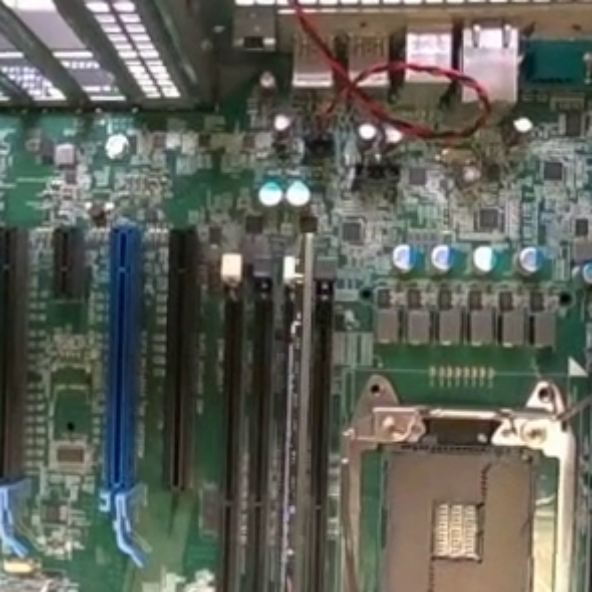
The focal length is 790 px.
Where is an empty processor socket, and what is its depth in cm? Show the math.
Pixel: (456, 520)
Endpoints: (386, 530), (530, 534)
Size in pixels = √((530 − 386)² + (534 − 530)²) = 144 px
True size ≈ 4.9 cm
Depth = focal length × true size ÷ size in pixels = 790 × 4.9 ÷ 144 = 26.9 cm
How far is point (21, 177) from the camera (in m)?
0.284
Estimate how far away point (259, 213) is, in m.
0.276
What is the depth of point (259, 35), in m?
0.249
